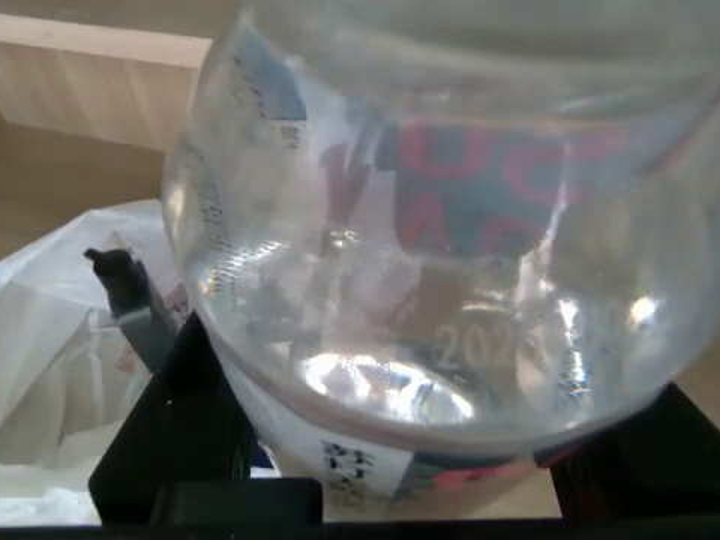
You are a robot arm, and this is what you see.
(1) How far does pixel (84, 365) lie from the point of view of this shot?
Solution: 49.0 centimeters
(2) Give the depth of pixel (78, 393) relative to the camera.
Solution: 47.1 centimeters
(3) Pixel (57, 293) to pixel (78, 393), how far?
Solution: 10.3 centimeters
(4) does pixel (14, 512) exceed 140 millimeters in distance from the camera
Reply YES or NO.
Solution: YES
